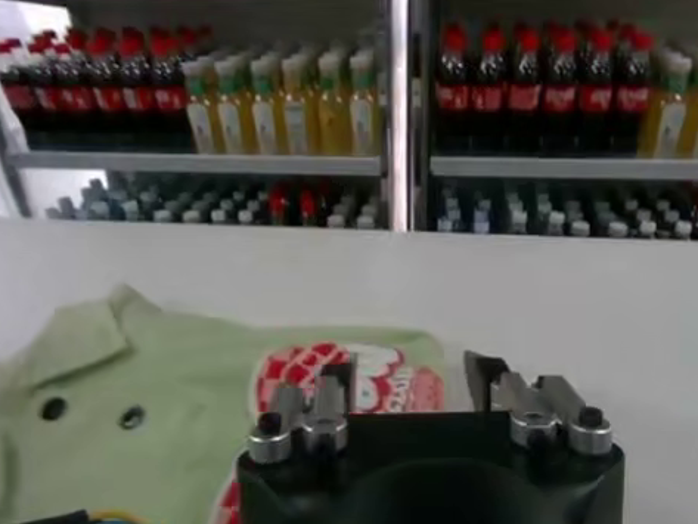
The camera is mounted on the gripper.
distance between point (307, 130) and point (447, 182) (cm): 42.9
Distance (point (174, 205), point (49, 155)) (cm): 28.8
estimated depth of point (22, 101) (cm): 117.5
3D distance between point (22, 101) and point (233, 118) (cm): 49.9
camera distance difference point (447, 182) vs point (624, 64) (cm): 41.7
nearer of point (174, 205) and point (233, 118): point (233, 118)
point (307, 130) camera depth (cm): 106.2
